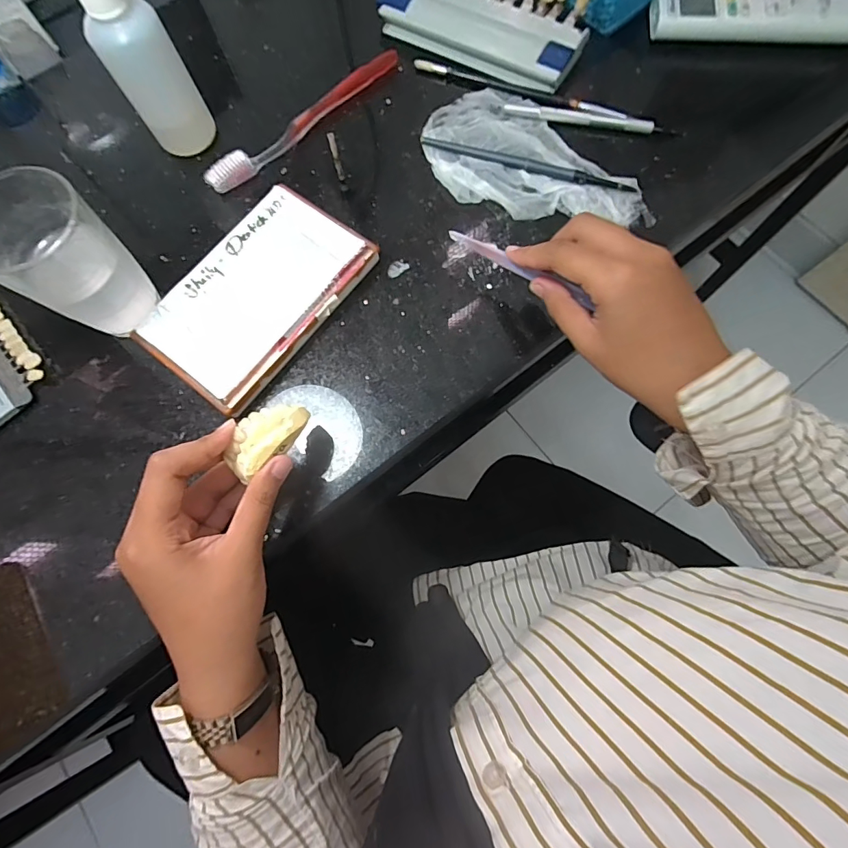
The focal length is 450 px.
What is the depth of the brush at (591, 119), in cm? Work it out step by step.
Edges: (502, 108), (672, 130)
Actual size across the line of sight ~ 13.4 cm
Size in pixels = sqrt((672 - 502)**2 + (130 - 108)**2) = 171 px
Depth = focal length * actual size / size in pixels = 450 * 13.4 / 171 = 35.3 cm
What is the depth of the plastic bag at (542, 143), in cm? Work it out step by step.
Edges: (459, 97), (649, 226)
Actual size across the line of sight ~ 17.4 cm
Size in pixels = sqrt((649 - 459)**2 + (226 - 97)**2) = 230 px
Depth = focal length * actual size / size in pixels = 450 * 17.4 / 230 = 34.0 cm
